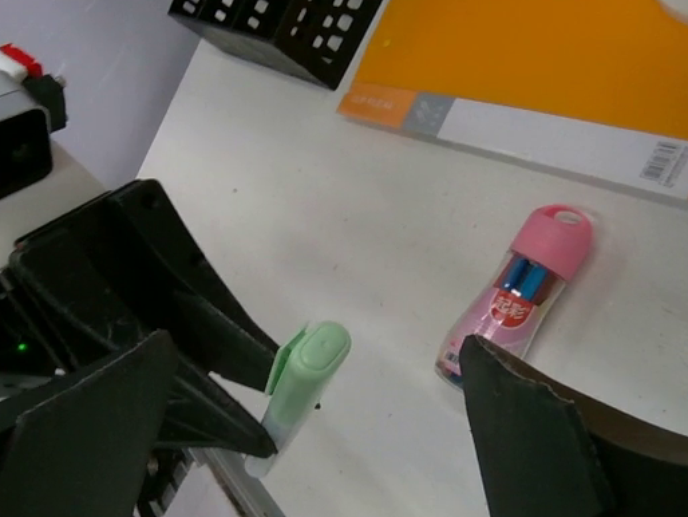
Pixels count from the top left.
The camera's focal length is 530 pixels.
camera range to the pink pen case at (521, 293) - 12.7 inches.
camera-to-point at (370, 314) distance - 17.3 inches.
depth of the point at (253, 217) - 22.8 inches.
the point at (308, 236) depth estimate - 20.2 inches.
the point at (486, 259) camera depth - 15.2 inches.
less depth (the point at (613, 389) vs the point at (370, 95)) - The point at (613, 389).
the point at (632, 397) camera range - 11.8 inches.
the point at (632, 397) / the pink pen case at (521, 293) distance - 3.4 inches.
